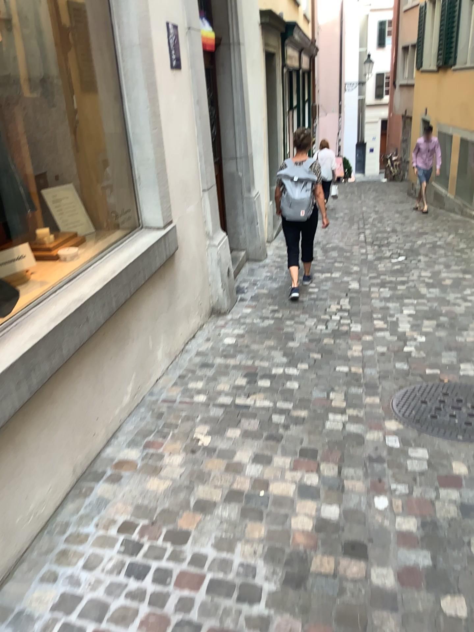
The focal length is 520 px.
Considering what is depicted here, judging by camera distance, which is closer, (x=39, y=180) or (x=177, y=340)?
(x=39, y=180)

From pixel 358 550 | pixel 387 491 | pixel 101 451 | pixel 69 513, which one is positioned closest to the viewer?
pixel 358 550

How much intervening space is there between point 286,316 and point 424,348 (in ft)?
3.75

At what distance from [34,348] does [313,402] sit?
1620 mm

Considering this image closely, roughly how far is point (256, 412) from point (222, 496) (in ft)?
2.37

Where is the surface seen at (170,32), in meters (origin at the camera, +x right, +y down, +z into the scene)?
(-0.43, -1.83, 3.47)

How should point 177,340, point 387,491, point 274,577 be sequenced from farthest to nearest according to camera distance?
1. point 177,340
2. point 387,491
3. point 274,577

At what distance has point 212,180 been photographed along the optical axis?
4.79 metres

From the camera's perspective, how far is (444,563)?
1868 millimetres

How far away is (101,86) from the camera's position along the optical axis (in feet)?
10.5

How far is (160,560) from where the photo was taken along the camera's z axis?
188 cm

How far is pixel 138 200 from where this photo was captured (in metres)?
3.38

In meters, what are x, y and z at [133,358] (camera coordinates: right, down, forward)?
(-0.59, 0.28, 3.01)

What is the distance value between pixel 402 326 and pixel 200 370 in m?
1.70

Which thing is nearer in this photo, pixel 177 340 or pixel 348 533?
pixel 348 533

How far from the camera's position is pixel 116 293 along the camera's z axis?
2650 mm

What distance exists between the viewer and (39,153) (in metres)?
3.37

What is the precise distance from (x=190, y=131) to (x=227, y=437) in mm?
2411

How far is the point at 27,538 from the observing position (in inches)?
76.2

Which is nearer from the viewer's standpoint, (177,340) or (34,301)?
(34,301)

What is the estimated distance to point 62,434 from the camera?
7.34ft

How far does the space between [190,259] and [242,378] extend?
3.87 ft

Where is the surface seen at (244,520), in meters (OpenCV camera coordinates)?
(0.03, 0.84, 2.07)
